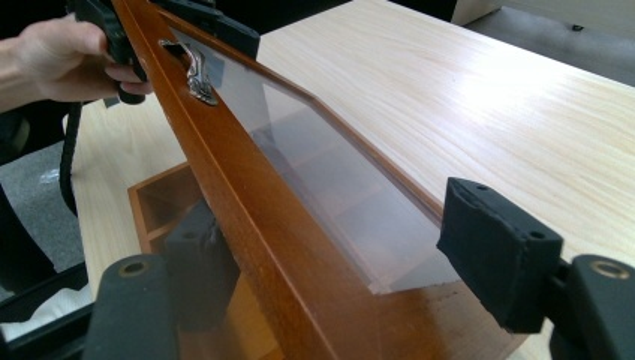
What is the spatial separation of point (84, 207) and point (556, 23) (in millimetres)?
2475

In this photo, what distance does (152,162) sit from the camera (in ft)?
1.289

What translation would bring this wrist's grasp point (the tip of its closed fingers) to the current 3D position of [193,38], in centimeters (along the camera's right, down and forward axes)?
(-9.9, -11.0, 12.5)

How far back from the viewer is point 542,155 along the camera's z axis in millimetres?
330

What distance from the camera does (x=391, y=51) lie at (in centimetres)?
50.5

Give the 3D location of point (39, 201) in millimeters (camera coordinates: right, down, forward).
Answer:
(-1151, 92, 1340)

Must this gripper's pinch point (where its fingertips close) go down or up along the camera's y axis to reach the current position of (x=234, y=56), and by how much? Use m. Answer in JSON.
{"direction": "up", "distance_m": 0.106}

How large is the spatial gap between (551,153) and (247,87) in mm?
307

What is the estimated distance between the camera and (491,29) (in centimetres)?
194.2

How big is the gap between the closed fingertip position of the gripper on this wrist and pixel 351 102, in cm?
33.4

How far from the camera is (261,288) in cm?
6.6

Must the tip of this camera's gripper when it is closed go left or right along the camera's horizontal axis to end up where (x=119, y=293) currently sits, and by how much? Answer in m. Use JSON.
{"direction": "left", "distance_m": 0.044}

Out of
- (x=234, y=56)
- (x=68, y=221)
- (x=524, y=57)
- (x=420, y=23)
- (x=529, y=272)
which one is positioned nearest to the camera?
(x=529, y=272)

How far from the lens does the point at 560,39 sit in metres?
1.787

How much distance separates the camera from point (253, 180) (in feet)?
0.273

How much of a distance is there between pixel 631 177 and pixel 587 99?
0.124 m

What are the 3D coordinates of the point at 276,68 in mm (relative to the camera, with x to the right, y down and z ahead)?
(-64, -175, 511)

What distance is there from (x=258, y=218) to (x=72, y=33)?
27.6 cm

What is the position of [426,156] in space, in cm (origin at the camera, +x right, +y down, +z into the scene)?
(11.6, -2.4, 34.6)

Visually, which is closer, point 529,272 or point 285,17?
point 529,272

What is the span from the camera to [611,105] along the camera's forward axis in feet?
1.208

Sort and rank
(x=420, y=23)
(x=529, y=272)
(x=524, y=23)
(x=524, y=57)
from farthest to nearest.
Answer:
(x=524, y=23) → (x=420, y=23) → (x=524, y=57) → (x=529, y=272)

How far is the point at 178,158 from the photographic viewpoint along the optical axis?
0.393 meters

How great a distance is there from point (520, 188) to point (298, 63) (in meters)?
0.357

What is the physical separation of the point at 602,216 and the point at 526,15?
227.9cm

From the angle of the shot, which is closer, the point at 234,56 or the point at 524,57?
the point at 234,56

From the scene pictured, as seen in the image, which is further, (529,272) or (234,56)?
(234,56)
